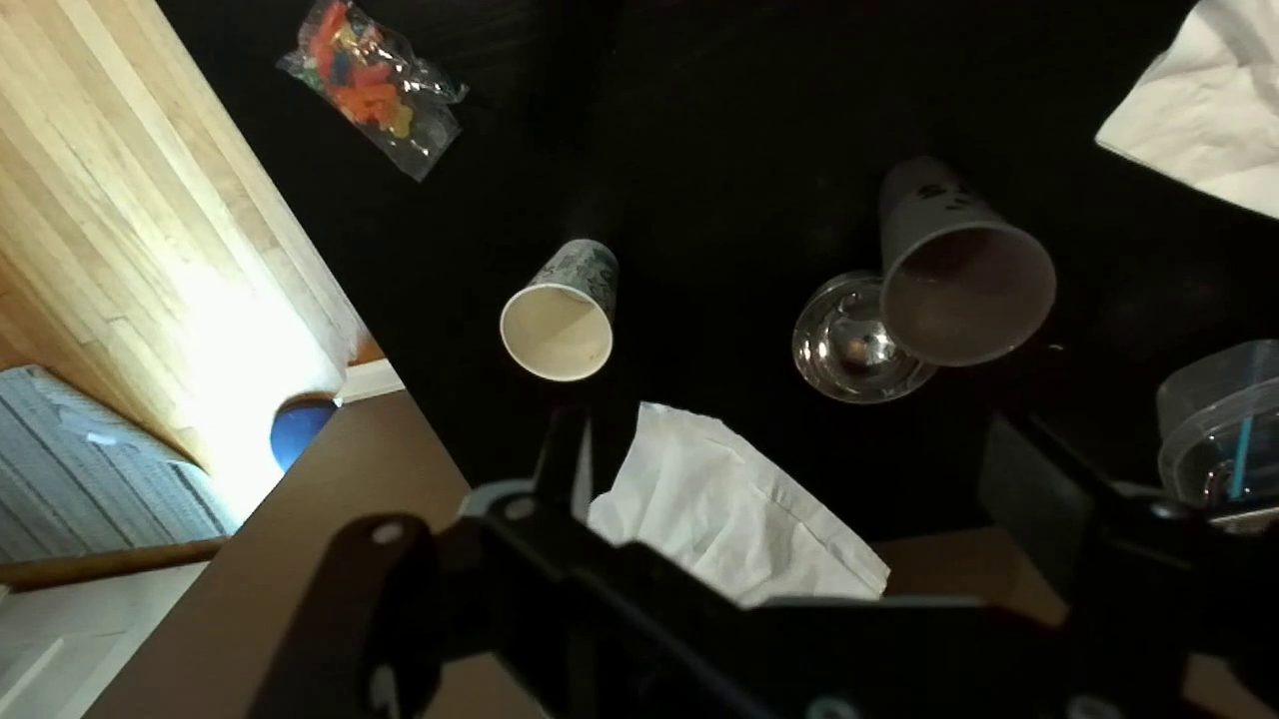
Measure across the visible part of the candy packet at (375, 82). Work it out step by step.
Real size ≈ 8.0 cm
Opposite edges: (347, 120), (407, 41)
Size in pixels = √((407 − 347)² + (120 − 41)²) = 99 px
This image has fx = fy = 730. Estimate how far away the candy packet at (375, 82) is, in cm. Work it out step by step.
Depth = focal length × real size / size in pixels = 730 × 8.0 / 99 = 59.0 cm
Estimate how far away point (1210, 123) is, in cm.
51.8
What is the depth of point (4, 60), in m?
1.42
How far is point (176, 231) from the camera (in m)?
1.58
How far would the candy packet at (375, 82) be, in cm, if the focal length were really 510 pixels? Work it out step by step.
Depth = focal length × real size / size in pixels = 510 × 8.0 / 99 = 41.2 cm
